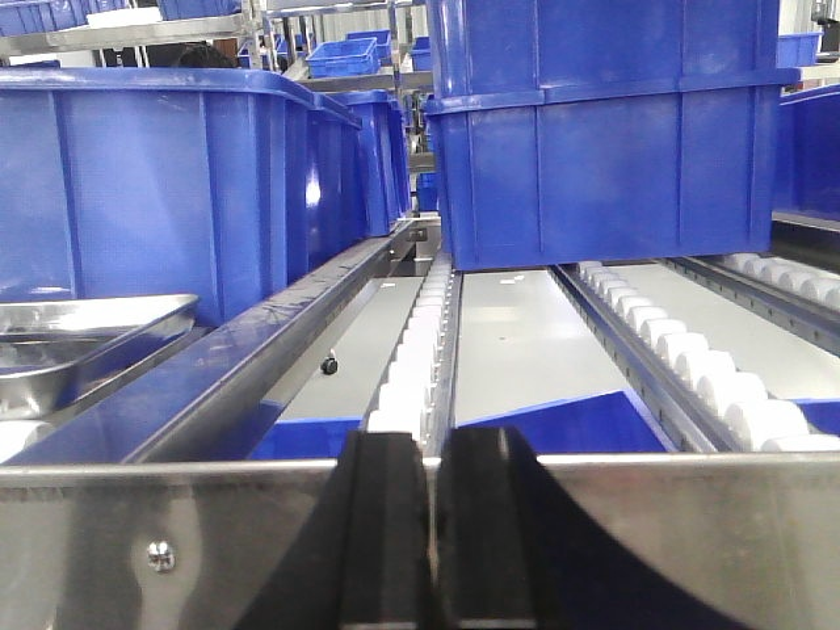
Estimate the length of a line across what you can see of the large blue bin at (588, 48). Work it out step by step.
True size ≈ 32.7 cm
Opposite edges: (432, 48), (776, 48)
Size in pixels = 776 − 432 = 344 px
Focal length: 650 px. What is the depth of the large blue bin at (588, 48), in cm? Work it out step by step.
Distance from the camera = focal length × true size / size in pixels = 650 × 32.7 / 344 = 61.8 cm
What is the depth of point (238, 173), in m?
0.45
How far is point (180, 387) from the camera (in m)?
0.27
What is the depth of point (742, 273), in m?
0.62
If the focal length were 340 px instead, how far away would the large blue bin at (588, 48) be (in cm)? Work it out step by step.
Distance from the camera = focal length × true size / size in pixels = 340 × 32.7 / 344 = 32.3 cm
